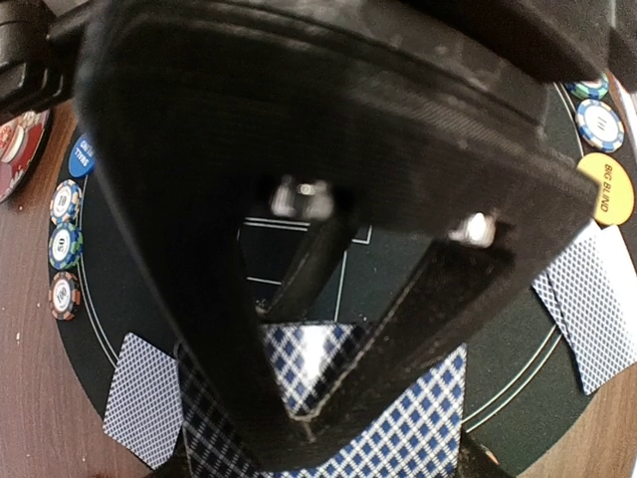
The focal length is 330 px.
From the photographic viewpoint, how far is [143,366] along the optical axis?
0.191 m

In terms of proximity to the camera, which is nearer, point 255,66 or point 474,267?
point 255,66

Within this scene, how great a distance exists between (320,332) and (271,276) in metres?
0.131

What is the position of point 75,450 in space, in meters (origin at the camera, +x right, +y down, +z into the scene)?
(-0.215, 0.172, 0.194)

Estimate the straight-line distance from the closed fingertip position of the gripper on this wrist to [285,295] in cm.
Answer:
4.2

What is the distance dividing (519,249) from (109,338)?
0.832 feet

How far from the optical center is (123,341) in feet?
0.643

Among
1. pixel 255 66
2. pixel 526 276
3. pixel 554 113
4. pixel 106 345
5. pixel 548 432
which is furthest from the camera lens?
pixel 106 345

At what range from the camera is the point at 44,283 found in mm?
230

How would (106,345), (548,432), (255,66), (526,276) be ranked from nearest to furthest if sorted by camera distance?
(255,66)
(526,276)
(548,432)
(106,345)

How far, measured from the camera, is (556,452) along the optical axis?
0.141 metres

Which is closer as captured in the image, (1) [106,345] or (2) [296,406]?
(2) [296,406]

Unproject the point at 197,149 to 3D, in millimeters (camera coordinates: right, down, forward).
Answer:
(-10, -8, 24)

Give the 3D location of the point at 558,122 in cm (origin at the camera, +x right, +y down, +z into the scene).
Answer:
(15.4, -8.4, 17.5)

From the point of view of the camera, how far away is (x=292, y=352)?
0.200ft

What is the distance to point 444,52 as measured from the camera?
25 millimetres

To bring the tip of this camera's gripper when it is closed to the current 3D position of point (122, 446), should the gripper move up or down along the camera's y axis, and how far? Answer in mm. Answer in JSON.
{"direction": "down", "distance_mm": 94}

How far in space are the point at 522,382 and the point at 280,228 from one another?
164 mm

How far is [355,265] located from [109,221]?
0.190 m

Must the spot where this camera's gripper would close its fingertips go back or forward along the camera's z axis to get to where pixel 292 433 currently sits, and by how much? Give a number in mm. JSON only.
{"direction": "back", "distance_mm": 39}

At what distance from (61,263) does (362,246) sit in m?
0.238

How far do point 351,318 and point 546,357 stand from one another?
11.4 centimetres

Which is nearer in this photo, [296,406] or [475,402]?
[296,406]

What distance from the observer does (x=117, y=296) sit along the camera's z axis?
0.207 meters

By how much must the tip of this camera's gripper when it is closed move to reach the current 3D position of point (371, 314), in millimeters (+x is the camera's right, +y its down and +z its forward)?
(23, -18, 82)

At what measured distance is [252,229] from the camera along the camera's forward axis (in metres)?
0.196

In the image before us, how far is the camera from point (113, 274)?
212 mm
